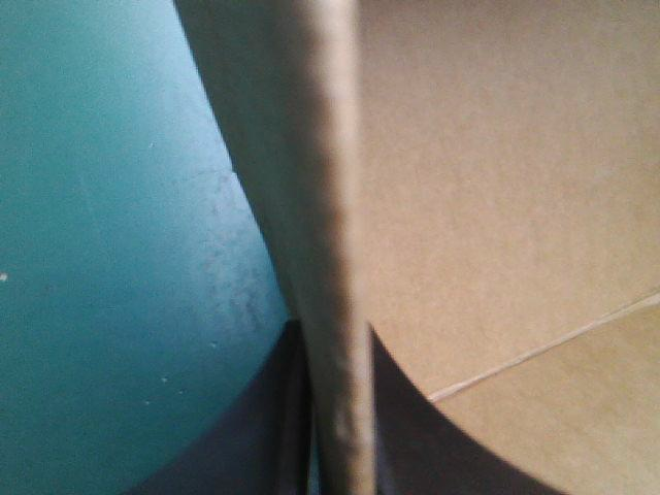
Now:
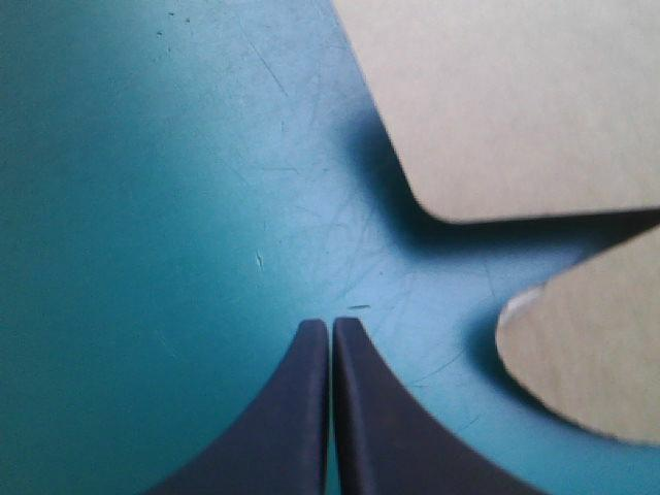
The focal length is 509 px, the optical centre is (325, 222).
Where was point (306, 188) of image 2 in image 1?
out of view
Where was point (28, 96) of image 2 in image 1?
out of view
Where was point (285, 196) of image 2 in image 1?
out of view
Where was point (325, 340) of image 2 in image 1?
on the gripper
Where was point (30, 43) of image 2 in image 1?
out of view
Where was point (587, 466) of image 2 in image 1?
out of view
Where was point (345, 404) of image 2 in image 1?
on the gripper
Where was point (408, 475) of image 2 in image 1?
on the gripper
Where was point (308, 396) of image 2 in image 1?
on the gripper
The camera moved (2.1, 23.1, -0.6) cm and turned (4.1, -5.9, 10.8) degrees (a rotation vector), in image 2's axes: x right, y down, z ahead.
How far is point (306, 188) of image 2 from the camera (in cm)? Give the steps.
Match in image 1: out of view, so can't triangulate
Depth by eye ≈ 24.1 cm
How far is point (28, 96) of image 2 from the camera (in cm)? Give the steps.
Match in image 1: out of view, so can't triangulate
Depth by eye ≈ 26.0 cm
